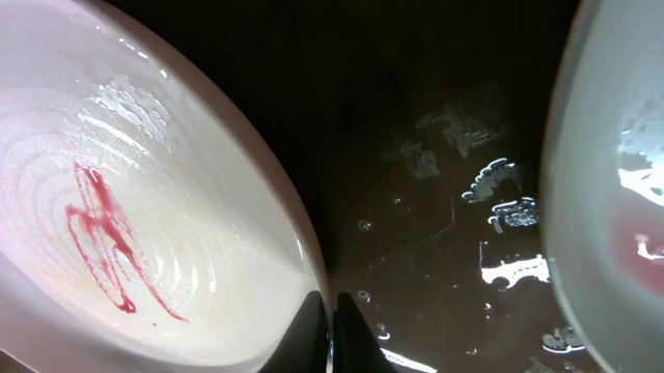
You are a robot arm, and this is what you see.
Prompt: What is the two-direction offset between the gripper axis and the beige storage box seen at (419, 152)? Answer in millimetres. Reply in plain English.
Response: I can't see the beige storage box here.

